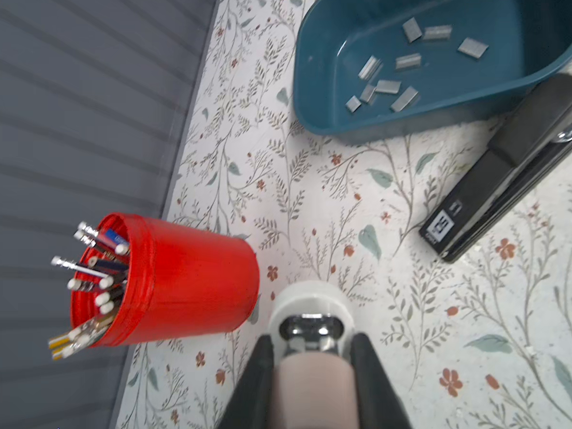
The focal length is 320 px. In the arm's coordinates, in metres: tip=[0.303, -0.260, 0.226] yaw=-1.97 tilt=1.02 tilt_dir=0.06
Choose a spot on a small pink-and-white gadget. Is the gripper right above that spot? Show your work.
Small pink-and-white gadget: pixel (311, 309)
Going straight down, the gripper lands at: (308, 356)
Gap right in the image ≈ 0.003 m
Gap up in the image ≈ 0.012 m
Image right, in the arm's axes = (cos(yaw), sin(yaw)) = (cos(-1.97), sin(-1.97)) = (-0.389, -0.921)
Image up, in the arm's axes = (-sin(yaw), cos(yaw)) = (0.921, -0.389)
Move = gap right × image right + gap up × image up = 0.003 × (-0.389, -0.921) + 0.012 × (0.921, -0.389) = (0.010, -0.007) m
New position = tip + move = (0.303, -0.260) + (0.010, -0.007) = (0.313, -0.267) m
Distance to move = √(0.010² + (-0.007)²) = 0.012 m
Lined up (within 0.02 m)? 0.012 < 0.02, so yes
